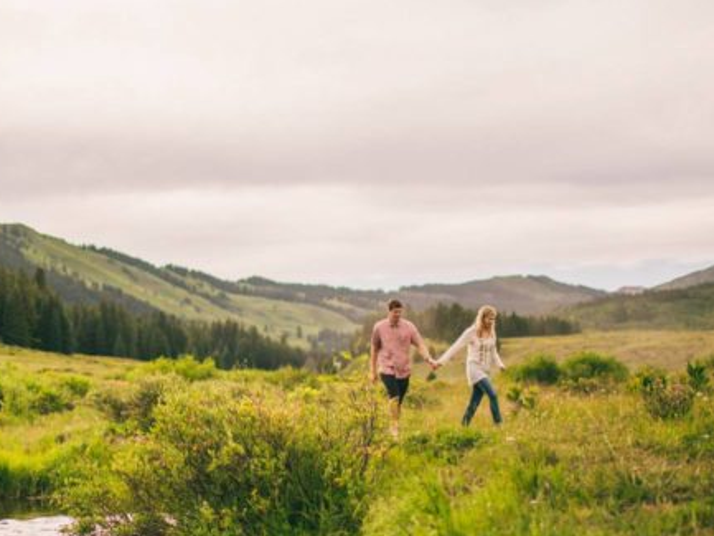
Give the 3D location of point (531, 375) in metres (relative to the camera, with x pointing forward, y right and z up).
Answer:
(38.91, 8.62, -5.53)

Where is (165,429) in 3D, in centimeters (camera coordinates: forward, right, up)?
(993, -265, -224)

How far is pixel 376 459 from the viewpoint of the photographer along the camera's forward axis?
11339 mm

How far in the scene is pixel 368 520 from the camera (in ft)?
29.4

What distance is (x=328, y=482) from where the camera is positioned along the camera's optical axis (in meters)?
9.66

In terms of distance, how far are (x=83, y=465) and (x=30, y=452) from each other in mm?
4977

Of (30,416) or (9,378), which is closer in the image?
(30,416)

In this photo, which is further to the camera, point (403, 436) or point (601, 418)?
point (403, 436)

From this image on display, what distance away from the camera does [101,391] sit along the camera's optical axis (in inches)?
1147

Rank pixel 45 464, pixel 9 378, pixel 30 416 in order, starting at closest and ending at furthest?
pixel 45 464 → pixel 30 416 → pixel 9 378

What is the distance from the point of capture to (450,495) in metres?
8.96

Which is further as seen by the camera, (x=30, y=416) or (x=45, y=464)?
(x=30, y=416)

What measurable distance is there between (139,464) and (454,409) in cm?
1469

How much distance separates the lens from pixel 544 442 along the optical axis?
1063cm

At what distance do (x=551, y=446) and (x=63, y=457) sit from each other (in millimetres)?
13201

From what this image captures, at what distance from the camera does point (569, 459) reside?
9.49 m

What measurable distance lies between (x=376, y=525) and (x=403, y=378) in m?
8.41

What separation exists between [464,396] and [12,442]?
16.7 m

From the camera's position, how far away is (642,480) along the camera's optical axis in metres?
8.10

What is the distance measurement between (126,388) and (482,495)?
23234mm

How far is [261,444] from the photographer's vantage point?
9.64m

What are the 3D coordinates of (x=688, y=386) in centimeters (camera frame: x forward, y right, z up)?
(1307, 538, -201)

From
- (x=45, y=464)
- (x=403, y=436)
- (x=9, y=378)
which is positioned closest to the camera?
(x=403, y=436)
